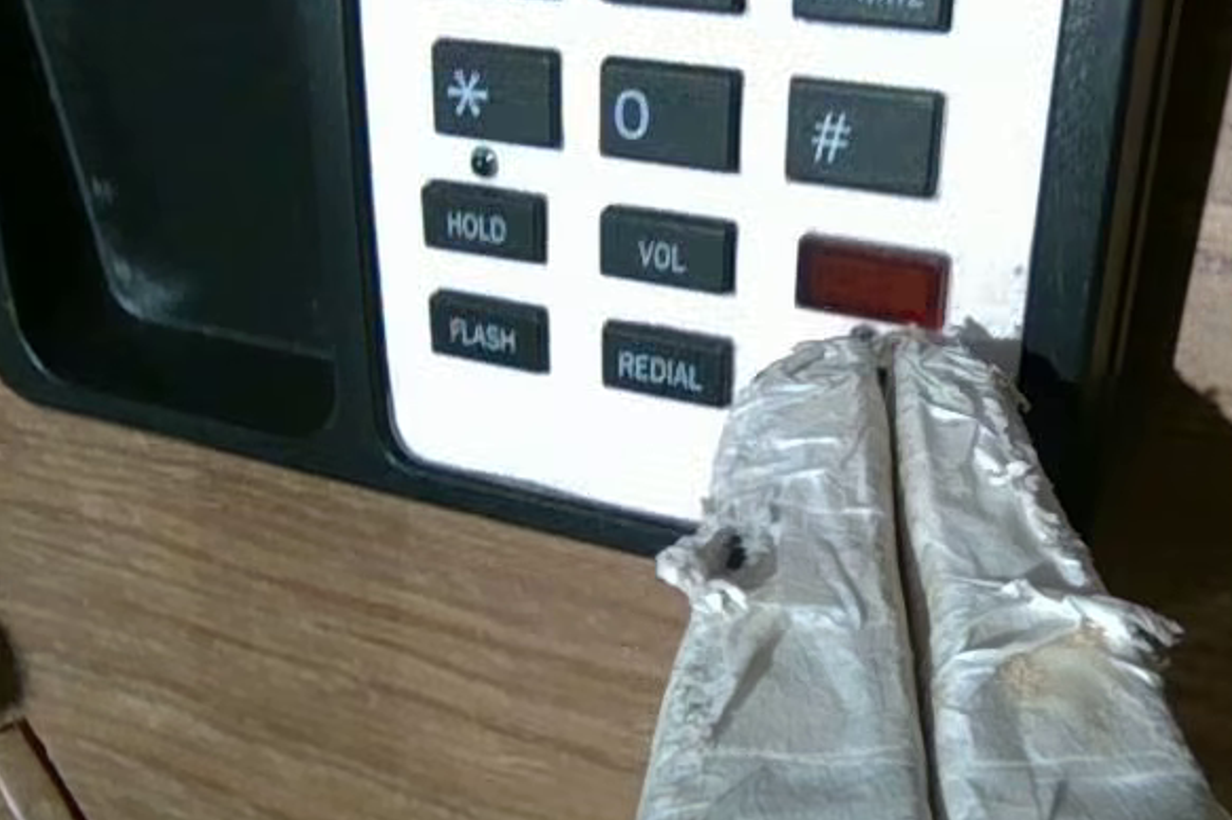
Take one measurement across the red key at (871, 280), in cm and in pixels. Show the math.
Real size: about 1.5 cm
Edge pixels: (798, 270), (948, 292)
Apparent size = sqrt((948 - 798)^2 + (292 - 270)^2) = 152 px
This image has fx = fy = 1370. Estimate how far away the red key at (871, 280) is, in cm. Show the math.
Depth = focal length * real size / apparent size = 1370 * 1.5 / 152 = 13.5 cm
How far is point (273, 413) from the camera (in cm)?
17.6
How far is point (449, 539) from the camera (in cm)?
21.0
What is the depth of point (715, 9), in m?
0.130
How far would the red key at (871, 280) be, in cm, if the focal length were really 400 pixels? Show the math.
Depth = focal length * real size / apparent size = 400 * 1.5 / 152 = 3.9 cm
